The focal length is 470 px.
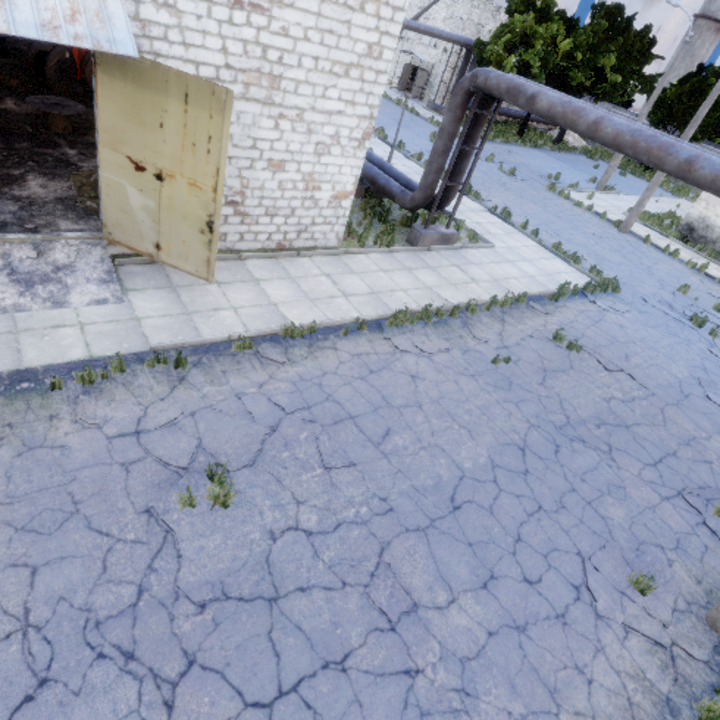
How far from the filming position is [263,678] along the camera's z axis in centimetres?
525

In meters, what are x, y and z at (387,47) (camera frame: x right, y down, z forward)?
(0.62, -7.36, 10.98)

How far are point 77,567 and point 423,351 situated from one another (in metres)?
7.78

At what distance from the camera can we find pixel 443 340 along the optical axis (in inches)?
462

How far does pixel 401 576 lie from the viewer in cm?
665

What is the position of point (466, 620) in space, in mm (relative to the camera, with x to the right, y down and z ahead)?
(1418, 3502, 6438)

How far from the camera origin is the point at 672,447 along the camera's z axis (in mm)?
10970

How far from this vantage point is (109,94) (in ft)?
27.5

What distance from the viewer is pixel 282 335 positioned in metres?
10.0

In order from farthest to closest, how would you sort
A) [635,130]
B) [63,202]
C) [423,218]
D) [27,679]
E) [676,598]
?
[423,218] > [63,202] > [635,130] > [676,598] > [27,679]

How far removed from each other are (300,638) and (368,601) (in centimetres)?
101

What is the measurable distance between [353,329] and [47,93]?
593 inches

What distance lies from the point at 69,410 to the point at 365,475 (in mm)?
4751

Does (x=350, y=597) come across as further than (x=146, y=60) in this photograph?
No

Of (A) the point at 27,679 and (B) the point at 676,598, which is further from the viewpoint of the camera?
(B) the point at 676,598

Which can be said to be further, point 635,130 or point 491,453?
point 635,130

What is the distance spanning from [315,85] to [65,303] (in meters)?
7.19

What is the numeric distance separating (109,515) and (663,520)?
946 centimetres

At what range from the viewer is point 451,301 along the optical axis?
43.5 feet

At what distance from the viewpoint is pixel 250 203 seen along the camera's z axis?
38.3 ft

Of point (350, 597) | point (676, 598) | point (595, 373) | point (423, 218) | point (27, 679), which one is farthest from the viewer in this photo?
point (423, 218)

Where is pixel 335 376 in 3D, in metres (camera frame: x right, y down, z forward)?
(-0.51, 0.34, 9.52)

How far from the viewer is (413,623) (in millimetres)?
6199
